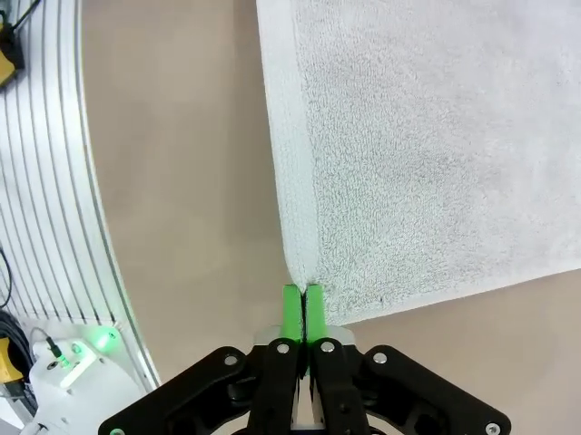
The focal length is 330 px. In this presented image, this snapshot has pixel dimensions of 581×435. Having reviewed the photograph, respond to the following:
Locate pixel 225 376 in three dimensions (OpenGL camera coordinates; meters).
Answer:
(-0.020, -0.046, -0.090)

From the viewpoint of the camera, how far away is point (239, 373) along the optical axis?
9.2 cm

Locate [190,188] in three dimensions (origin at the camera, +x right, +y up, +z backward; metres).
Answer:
(-0.062, 0.021, -0.192)

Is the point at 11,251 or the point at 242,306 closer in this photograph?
the point at 242,306

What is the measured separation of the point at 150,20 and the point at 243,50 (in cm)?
6.5

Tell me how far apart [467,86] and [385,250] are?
0.335 feet

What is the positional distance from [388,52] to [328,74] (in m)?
0.03

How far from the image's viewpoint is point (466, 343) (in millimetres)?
215

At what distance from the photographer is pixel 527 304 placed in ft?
0.66

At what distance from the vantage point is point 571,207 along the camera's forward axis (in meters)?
0.16

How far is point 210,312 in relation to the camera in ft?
0.71

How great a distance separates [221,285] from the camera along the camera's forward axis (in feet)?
0.69

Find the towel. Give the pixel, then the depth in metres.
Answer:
[428, 145], 0.159 metres

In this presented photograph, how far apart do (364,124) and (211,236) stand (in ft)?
0.37

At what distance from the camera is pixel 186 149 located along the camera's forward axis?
0.18 m

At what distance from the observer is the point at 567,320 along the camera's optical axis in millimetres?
206

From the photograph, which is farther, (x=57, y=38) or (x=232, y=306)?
(x=57, y=38)

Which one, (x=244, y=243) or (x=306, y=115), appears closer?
(x=306, y=115)
